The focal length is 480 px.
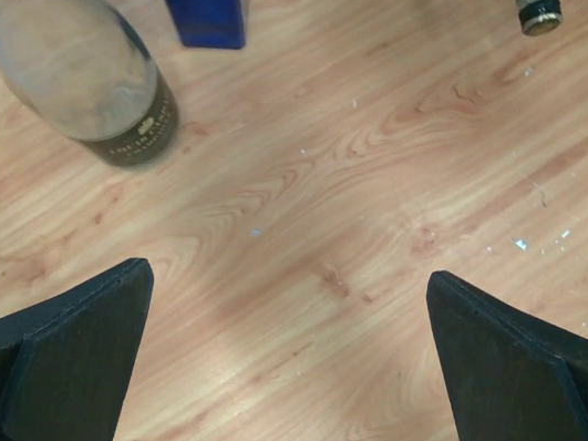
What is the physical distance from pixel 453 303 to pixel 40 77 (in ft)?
0.76

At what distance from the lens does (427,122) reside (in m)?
0.43

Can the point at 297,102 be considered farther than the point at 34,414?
Yes

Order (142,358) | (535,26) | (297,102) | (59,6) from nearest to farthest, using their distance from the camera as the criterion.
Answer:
(59,6) → (535,26) → (142,358) → (297,102)

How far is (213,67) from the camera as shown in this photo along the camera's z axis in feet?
1.42

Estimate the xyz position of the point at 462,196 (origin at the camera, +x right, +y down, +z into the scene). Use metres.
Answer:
(0.149, -0.021, 0.424)

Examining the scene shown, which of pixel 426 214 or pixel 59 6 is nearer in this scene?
pixel 59 6

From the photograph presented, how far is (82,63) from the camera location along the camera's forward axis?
0.824 ft

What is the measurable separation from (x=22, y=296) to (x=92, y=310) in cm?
35.1

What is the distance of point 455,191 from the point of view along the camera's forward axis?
1.392 ft

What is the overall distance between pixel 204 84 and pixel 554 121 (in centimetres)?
32.1

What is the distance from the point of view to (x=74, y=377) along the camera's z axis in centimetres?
9.9

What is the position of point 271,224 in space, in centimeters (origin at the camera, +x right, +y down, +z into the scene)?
(-1.9, 0.3, 41.6)

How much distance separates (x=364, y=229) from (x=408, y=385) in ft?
0.44

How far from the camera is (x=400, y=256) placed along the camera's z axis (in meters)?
0.42

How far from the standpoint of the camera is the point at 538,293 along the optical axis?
1.363 feet

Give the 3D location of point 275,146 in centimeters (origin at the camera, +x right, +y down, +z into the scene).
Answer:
(-1.7, -6.5, 42.4)

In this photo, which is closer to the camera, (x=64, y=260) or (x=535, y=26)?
(x=535, y=26)

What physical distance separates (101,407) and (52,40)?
0.632 feet

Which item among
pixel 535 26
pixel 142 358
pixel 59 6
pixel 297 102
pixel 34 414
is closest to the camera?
pixel 34 414

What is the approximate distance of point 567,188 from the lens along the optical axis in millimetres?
427

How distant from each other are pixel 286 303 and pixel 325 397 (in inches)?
3.31

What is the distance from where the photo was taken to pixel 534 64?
1.446ft
